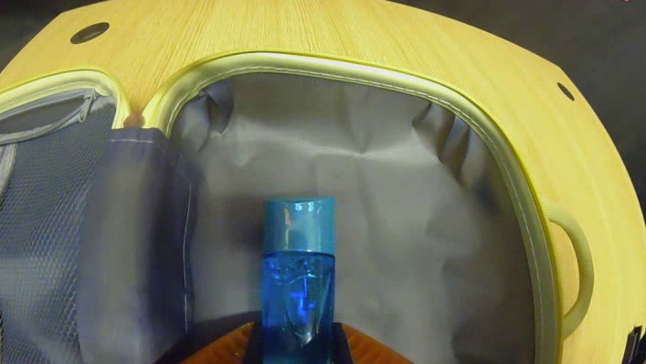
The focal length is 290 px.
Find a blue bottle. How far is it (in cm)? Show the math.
Pixel: (297, 218)
Edges: (262, 311), (333, 313)
Span in pixels = √((333 − 262)² + (313 − 311)²) = 71 px
Actual span ≈ 3.4 cm
Depth = focal length × actual span ÷ span in pixels = 290 × 3.4 ÷ 71 = 13.9 cm
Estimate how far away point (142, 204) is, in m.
0.11
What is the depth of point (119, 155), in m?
0.12
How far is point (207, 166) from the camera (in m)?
0.19
